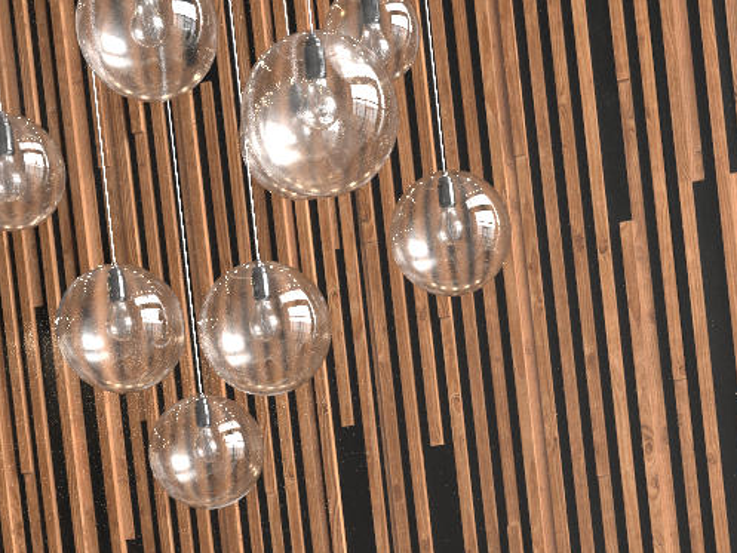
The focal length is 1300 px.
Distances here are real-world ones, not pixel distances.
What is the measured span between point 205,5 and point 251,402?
118 inches

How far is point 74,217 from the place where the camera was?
535 cm

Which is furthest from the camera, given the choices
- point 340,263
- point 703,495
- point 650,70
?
point 340,263

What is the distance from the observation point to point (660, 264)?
4.57 meters

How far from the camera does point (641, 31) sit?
470cm

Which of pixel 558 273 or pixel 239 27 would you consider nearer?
pixel 558 273

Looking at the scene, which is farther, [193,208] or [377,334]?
[193,208]

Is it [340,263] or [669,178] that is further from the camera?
[340,263]

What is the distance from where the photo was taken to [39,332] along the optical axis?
5376mm

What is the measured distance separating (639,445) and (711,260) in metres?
0.67

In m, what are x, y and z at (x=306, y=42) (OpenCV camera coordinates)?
(-0.09, -0.32, 1.98)

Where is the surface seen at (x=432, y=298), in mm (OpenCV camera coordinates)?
(233, 83, 4834)

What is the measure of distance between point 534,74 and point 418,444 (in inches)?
53.2

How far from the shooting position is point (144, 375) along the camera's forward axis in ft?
7.94

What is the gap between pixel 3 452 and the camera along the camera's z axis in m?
5.33

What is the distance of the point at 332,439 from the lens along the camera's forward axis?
4.86 metres

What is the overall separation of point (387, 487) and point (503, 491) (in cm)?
44

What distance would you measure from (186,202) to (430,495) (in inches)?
59.1

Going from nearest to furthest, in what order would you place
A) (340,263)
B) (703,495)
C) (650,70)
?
(703,495)
(650,70)
(340,263)

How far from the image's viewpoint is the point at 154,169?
5.30 meters

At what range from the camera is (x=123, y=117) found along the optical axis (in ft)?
17.6

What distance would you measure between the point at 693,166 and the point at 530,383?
909 mm

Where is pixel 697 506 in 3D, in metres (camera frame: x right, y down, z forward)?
(1.13, 0.77, 4.37)
